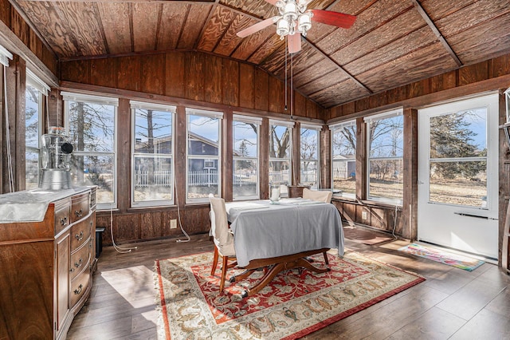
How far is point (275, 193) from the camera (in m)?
3.088
